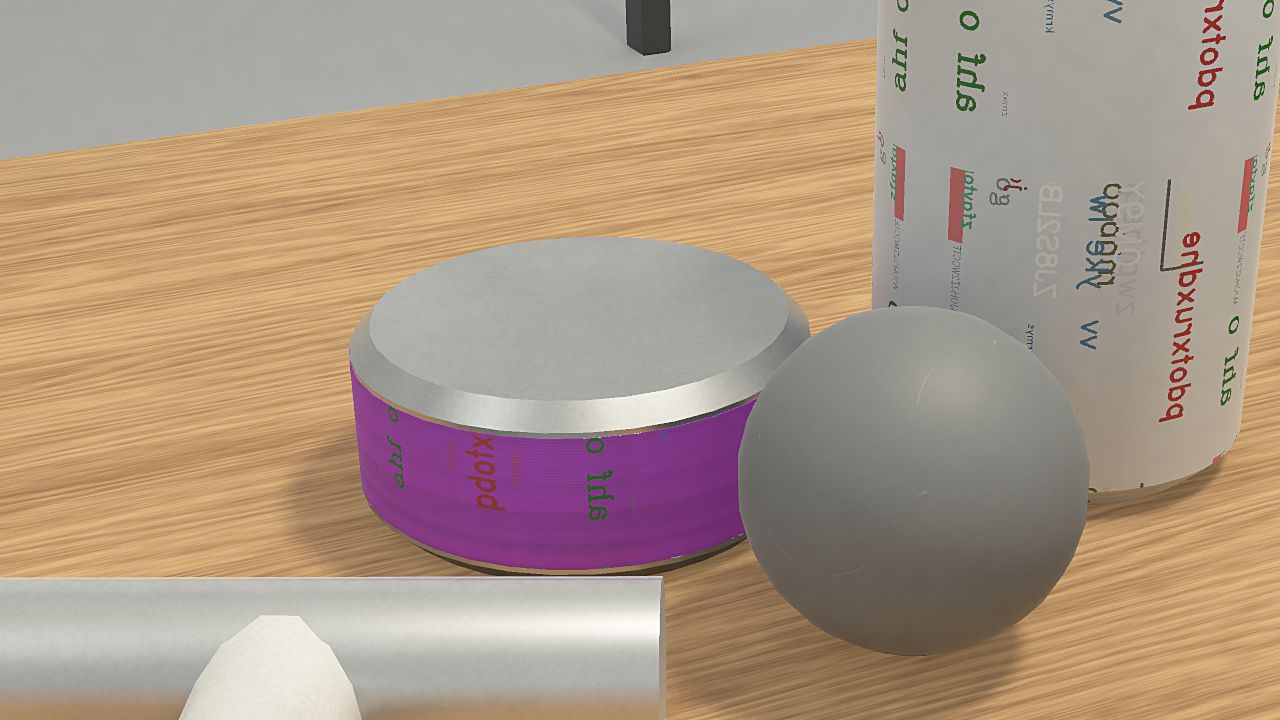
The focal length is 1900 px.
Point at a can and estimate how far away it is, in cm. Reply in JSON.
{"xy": [567, 403], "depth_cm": 31.5}
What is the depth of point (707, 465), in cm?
32.3
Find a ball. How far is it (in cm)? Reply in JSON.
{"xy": [913, 480], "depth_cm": 27.5}
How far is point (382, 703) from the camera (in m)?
0.271
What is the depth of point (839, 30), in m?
3.006
